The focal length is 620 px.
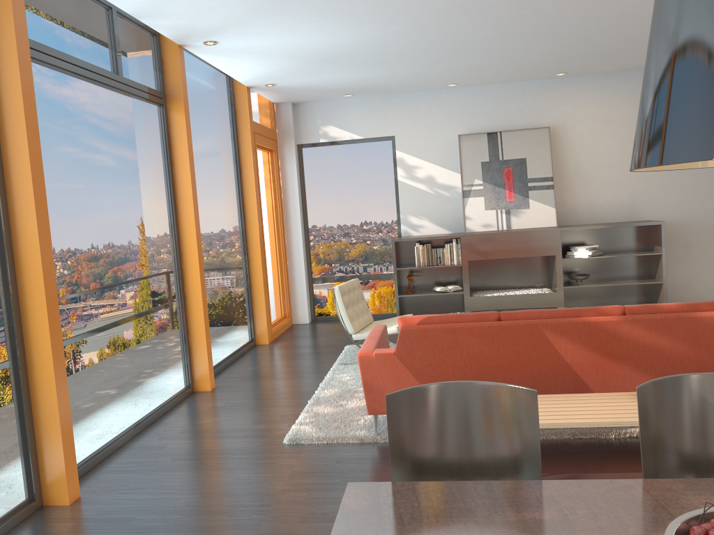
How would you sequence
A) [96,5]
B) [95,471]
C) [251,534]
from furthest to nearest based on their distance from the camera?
[96,5]
[95,471]
[251,534]

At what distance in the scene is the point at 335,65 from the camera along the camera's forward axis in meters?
6.67

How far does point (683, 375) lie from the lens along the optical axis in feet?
6.45

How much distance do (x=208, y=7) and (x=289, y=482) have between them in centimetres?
340

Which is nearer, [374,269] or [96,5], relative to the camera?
[96,5]

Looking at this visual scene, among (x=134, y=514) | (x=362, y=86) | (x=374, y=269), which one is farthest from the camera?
(x=374, y=269)

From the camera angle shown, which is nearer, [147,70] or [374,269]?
[147,70]

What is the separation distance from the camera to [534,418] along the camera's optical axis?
1926 mm

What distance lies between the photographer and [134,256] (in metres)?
4.86

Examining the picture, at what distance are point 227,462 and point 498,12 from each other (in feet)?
13.6

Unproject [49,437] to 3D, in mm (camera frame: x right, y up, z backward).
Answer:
(-1751, -1003, -3525)

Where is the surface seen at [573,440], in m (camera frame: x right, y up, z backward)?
(1.38, -1.14, -3.96)

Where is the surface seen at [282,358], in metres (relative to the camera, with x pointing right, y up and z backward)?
(-0.82, -1.07, -6.84)

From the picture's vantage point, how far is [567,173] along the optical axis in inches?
330

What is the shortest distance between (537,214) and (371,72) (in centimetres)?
290

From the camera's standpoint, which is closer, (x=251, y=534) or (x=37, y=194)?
(x=251, y=534)

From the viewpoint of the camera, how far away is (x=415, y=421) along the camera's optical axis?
2.04 metres

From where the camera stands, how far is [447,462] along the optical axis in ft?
6.73

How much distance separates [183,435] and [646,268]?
640cm

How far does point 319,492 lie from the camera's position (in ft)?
11.4

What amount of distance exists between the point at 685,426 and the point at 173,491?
9.27 ft

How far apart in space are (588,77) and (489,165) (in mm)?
1747

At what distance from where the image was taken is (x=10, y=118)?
3381 mm
